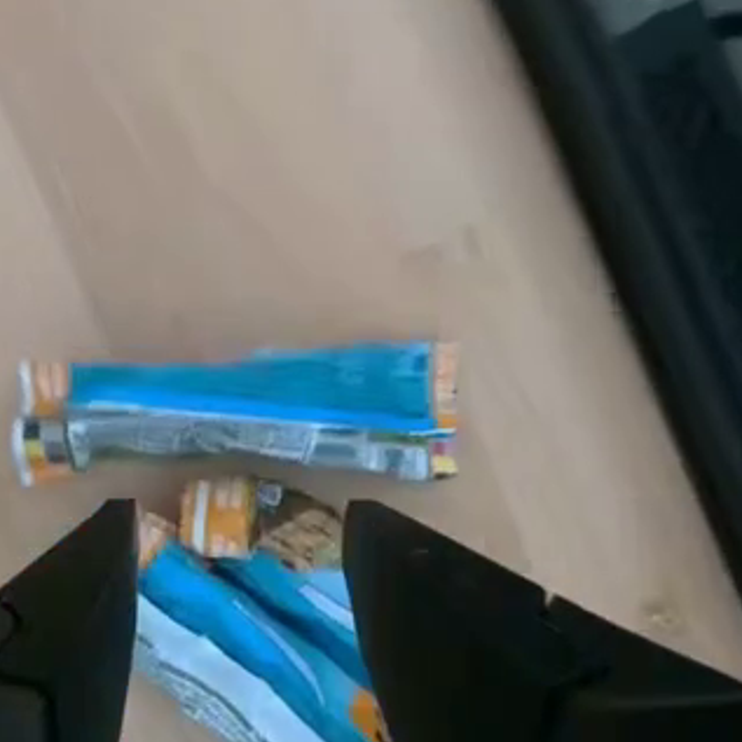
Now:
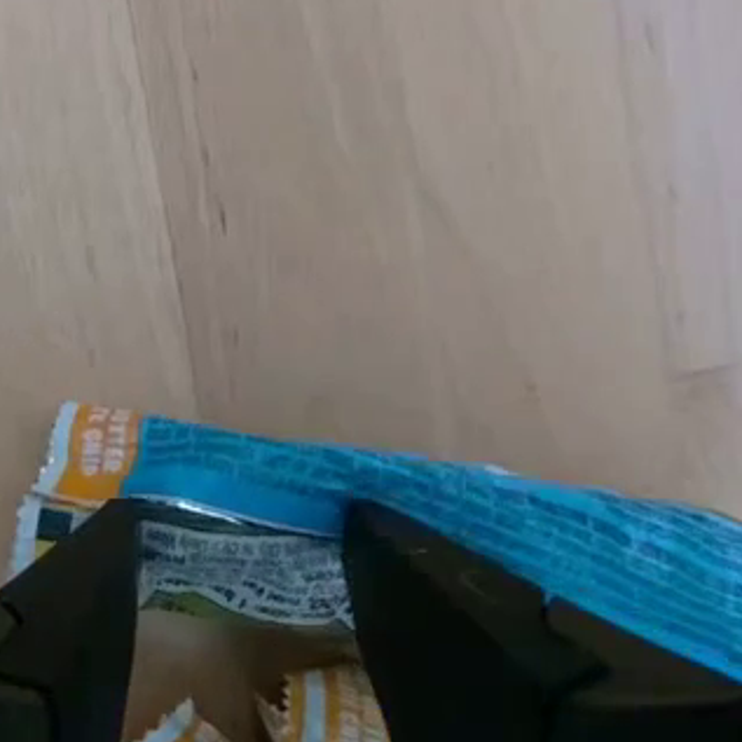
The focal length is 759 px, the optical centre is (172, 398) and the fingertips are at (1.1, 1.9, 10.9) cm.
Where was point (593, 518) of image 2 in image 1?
[323, 365]
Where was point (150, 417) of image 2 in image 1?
[74, 365]
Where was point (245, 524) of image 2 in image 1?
[142, 410]
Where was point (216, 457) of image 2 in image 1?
[119, 379]
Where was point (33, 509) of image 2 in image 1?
[20, 423]
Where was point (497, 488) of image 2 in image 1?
[271, 363]
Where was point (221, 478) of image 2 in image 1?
[124, 389]
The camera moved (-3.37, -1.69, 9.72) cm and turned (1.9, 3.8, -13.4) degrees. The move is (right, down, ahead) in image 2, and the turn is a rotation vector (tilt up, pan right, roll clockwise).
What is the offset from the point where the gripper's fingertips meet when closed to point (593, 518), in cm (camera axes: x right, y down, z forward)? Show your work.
In image 1: (323, 365)
Lens distortion: small
Without the rotation = (323, 365) rotated by (-1.9, -3.8, 13.4) degrees = (272, 420)
Disparity in x = 272 − 593 = -321 px
Pixels from centre = 272 − 172 = 100 px
Depth = (focal length × move right − pixels from centre × move ahead) ÷ disparity = (759 × (-3.37) − 100 × 9.72) ÷ (-321) = (-2557.83 − 972) ÷ (-321) = -3529.83 ÷ (-321) = 11.0 cm
Right of the camera = (x − centre x) × depth ÷ focal length = (593 − 172) × 11.0 ÷ 759 = 6.1 cm
Down from the camera = (y − centre y) × depth ÷ focal length = (518 − 398) × 11.0 ÷ 759 = 1.7 cm
From the fingertips = (right, down, depth) − fingertips = (6.1, 1.7, 11.0) − (1.1, 1.9, 10.9) = (5.0, -0.2, 0.1) cm
Is that point where the fingertips would close? no
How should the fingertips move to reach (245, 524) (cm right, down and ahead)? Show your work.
In image 1: (142, 410)
Lens distortion: small
Without the rotation = (142, 410) rotated by (-1.9, -3.8, 13.4) degrees = (87, 422)
Disparity in x = 87 − 245 = -158 px
Pixels from centre = 87 − 172 = -85 px
Depth = (focal length × move right − pixels from centre × move ahead) ÷ disparity = (759 × (-3.37) − (-85) × 9.72) ÷ (-158) = (-2557.83 − (-826.2)) ÷ (-158) = -1731.63 ÷ (-158) = 11.0 cm
Right of the camera = (x − centre x) × depth ÷ focal length = (245 − 172) × 11.0 ÷ 759 = 1.1 cm
Down from the camera = (y − centre y) × depth ÷ focal length = (524 − 398) × 11.0 ÷ 759 = 1.8 cm
From the fingertips = (right, down, depth) − fingertips = (1.1, 1.8, 11.0) − (1.1, 1.9, 10.9) = (0.0, -0.1, 0.1) cm
Is that point where the fingertips would close? yes
